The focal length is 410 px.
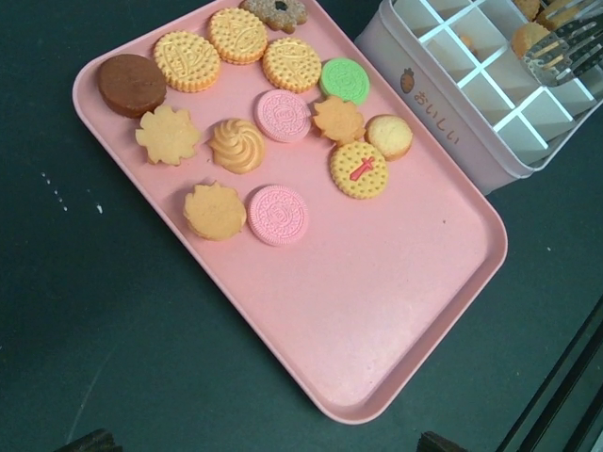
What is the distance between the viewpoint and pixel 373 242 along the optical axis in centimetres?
31.7

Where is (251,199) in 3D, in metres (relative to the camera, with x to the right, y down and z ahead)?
(-0.036, -0.019, 0.290)

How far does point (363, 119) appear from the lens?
32.9cm

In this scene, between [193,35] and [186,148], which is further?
[193,35]

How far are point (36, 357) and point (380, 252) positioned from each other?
0.238 metres

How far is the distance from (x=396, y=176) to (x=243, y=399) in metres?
0.207

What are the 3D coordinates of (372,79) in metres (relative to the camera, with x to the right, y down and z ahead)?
(0.059, -0.124, 0.354)

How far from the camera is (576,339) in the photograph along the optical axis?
36.5cm

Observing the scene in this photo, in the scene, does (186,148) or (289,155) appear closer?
(186,148)

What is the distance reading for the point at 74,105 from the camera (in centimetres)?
25.3

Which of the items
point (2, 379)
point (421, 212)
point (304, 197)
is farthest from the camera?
point (421, 212)

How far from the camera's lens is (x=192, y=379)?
24.7 cm

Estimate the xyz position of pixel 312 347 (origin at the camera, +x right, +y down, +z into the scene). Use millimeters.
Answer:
(7, 82, 277)

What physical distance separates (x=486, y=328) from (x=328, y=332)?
5.39 inches

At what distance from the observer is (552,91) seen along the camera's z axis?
383 mm

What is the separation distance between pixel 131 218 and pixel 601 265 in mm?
414

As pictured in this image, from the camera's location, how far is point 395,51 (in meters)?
0.341

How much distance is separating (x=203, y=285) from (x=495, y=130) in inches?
9.63

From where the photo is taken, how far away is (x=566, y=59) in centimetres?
35.7

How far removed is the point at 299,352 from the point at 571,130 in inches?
11.23

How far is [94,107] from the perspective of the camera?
0.872ft

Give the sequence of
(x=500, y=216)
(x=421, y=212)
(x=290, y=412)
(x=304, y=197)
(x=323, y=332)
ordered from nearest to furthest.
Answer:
1. (x=290, y=412)
2. (x=323, y=332)
3. (x=304, y=197)
4. (x=421, y=212)
5. (x=500, y=216)

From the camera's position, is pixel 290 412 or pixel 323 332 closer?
pixel 290 412
